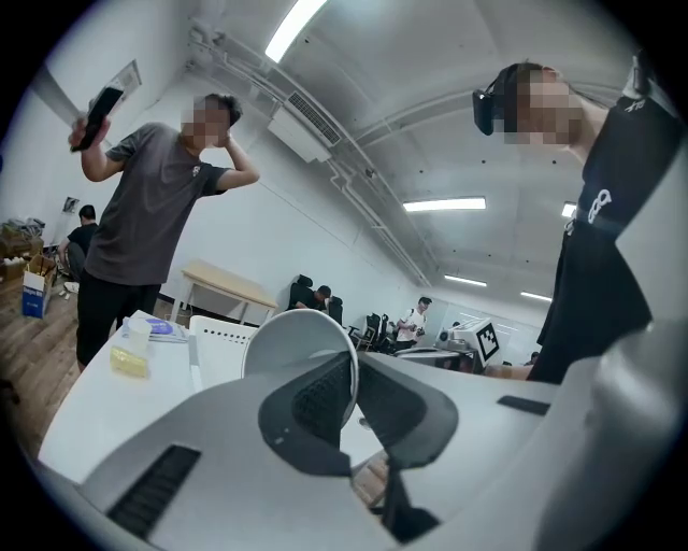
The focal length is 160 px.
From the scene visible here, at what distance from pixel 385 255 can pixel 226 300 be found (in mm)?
3838

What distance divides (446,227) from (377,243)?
1.830 m

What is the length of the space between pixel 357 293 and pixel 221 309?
2.844m

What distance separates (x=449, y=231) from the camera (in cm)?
372.3

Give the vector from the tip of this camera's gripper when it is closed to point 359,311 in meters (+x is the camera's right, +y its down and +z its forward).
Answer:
(0.321, 0.897, 3.993)

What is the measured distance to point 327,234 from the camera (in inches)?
121.79

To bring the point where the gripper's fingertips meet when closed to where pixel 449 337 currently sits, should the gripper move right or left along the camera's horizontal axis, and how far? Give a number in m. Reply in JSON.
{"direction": "right", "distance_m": 0.187}

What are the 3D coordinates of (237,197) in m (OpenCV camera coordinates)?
(-1.582, -1.115, 1.947)

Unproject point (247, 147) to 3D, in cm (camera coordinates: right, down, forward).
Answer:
(-149.0, -191.0, 184.3)

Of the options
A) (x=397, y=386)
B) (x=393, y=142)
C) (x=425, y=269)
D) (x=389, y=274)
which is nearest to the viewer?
(x=397, y=386)

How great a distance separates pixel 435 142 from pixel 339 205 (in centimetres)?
205.3

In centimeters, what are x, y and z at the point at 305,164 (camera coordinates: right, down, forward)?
(-72.6, -196.2, 250.4)

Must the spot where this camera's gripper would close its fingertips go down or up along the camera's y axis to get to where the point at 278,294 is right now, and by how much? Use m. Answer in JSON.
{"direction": "down", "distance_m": 0.285}

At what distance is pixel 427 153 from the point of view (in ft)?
6.842

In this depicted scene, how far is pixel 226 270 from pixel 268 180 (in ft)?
4.974

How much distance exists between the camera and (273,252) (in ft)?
8.129

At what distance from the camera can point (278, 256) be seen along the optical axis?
2549 mm

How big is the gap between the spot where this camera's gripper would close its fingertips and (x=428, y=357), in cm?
17.1

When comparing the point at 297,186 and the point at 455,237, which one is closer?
the point at 297,186

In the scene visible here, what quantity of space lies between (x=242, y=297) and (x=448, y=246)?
5193 mm

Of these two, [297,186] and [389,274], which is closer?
[297,186]

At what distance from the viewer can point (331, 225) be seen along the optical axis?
3.121m

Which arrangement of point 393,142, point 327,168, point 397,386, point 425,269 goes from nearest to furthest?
point 397,386, point 393,142, point 327,168, point 425,269

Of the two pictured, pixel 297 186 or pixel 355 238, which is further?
pixel 355 238

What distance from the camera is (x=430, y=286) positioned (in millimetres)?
5671

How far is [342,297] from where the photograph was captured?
3.637 meters

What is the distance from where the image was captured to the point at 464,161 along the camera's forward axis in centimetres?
187.8
